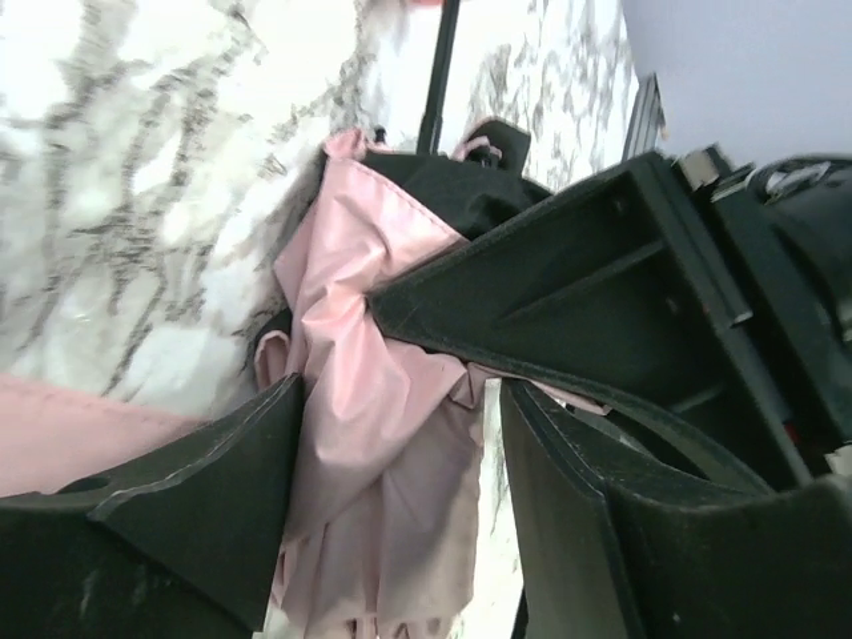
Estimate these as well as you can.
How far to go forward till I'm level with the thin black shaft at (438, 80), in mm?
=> Approximately 152 millimetres.
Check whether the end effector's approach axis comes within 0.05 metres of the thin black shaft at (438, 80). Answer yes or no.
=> Yes.
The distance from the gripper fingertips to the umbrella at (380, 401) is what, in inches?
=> Approximately 0.7 inches.
